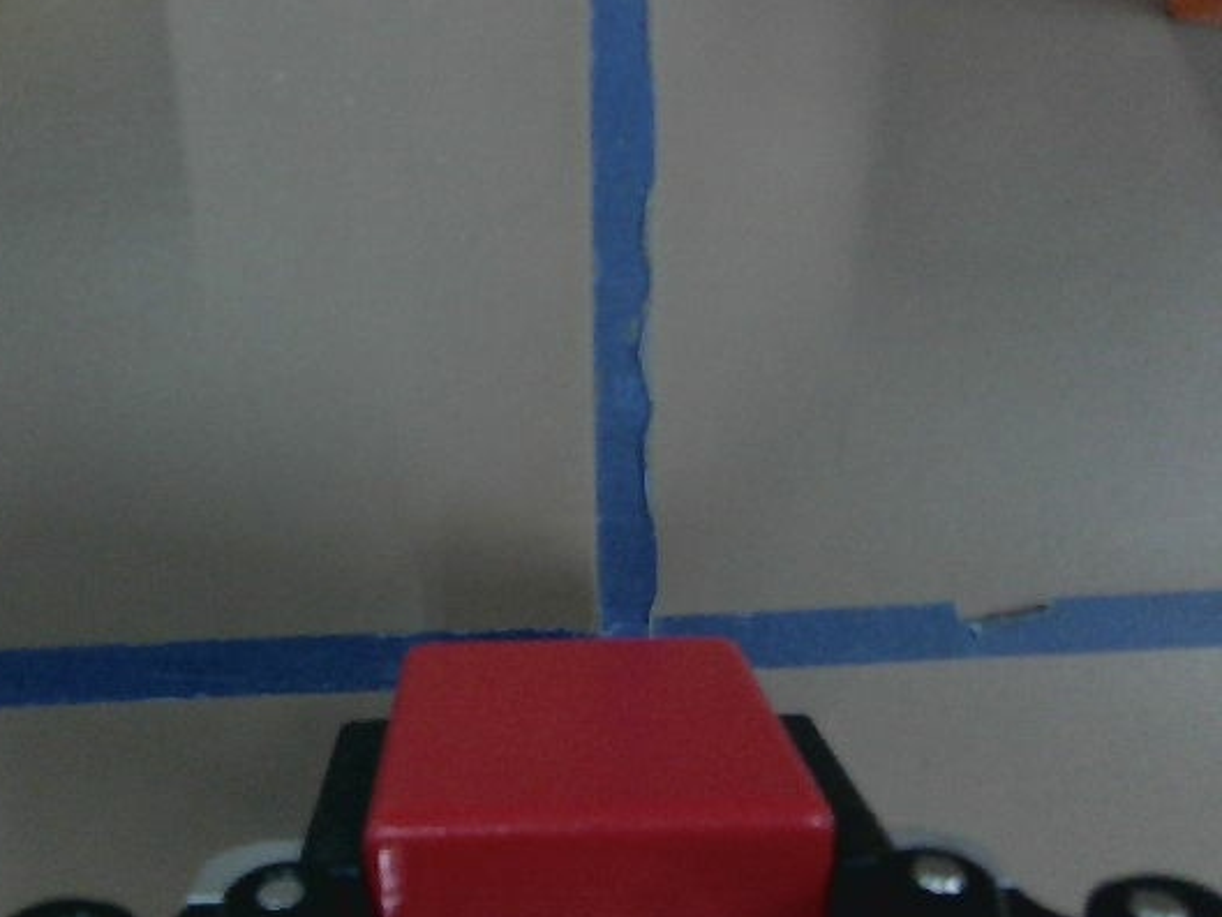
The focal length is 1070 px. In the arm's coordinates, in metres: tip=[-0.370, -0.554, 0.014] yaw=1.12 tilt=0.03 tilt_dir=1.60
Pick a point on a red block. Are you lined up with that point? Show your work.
Red block: pixel (578, 791)
Spot straight below the gripper: (561, 727)
Error right in the image ≈ -0.003 m
Error up in the image ≈ 0.018 m (measured in the arm's xy plane; from this camera angle, the point appears below the landing spot)
Image right, in the arm's axes = (cos(yaw), sin(yaw)) = (cos(1.12), sin(1.12)) = (0.436, 0.900)
Image up, in the arm's axes = (-sin(yaw), cos(yaw)) = (-0.900, 0.436)
Move = error right * image right + error up * image up = -0.003 * (0.436, 0.900) + 0.018 * (-0.900, 0.436) = (-0.018, 0.005) m
Target = tip + move = (-0.370, -0.554) + (-0.018, 0.005) = (-0.388, -0.549) m
Distance to move = sqrt((-0.018)^2 + 0.005^2) = 0.019 m
Lined up (within 0.02 m)? 0.019 < 0.02, so yes
